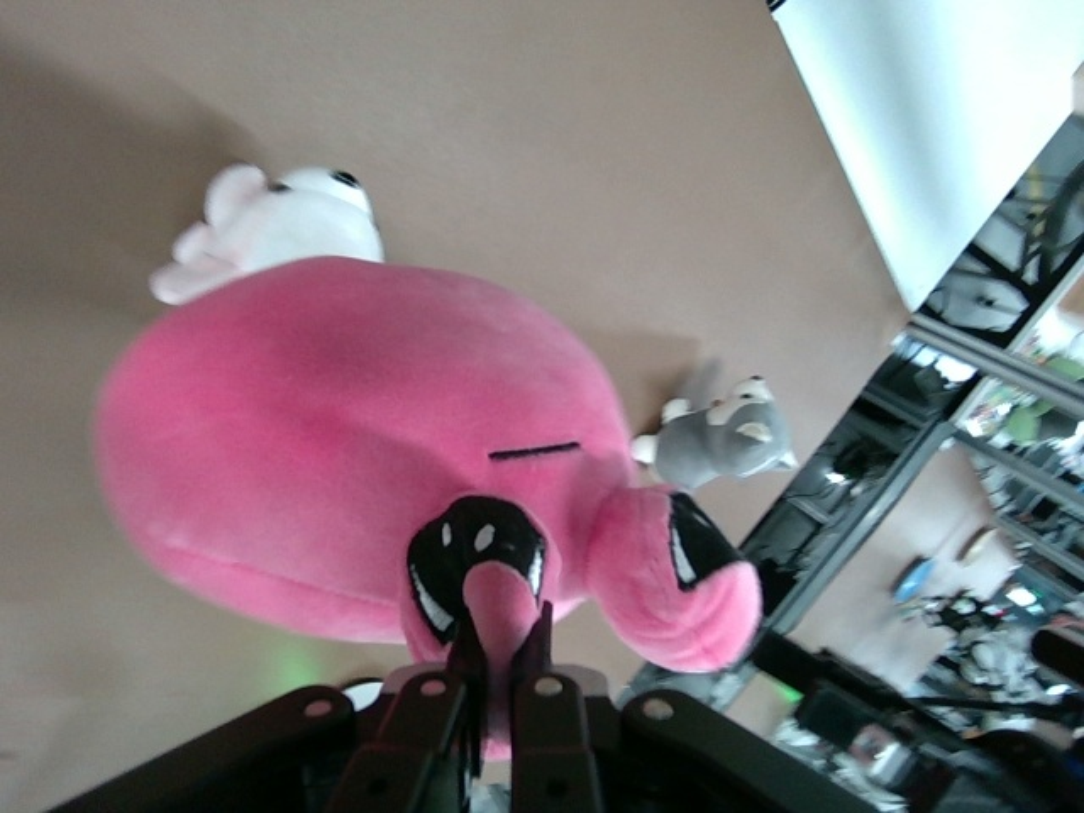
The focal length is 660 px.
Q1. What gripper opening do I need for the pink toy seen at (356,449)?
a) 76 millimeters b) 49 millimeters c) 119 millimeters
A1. c

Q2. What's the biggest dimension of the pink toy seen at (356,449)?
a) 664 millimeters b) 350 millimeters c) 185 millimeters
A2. c

